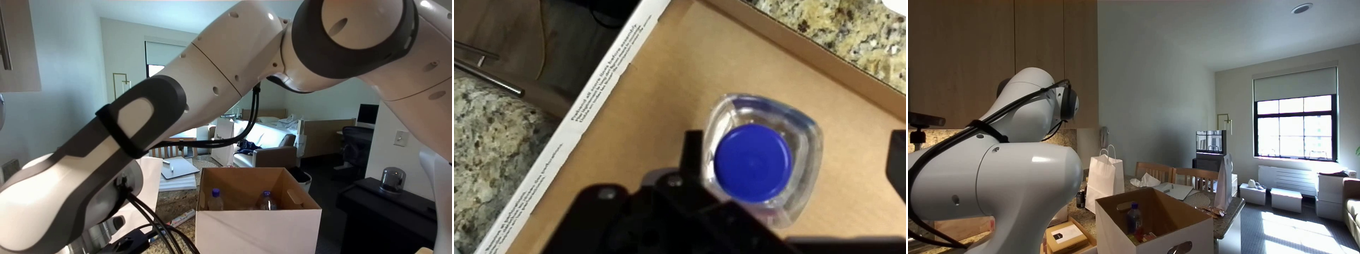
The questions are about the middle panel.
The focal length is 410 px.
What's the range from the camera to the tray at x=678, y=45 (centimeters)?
34.5 cm
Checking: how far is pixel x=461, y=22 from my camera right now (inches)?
55.0 in
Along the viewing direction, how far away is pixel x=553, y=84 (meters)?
1.319 m
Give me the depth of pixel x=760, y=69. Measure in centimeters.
33.0 cm
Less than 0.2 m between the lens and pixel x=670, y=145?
no
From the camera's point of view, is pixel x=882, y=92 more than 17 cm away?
yes
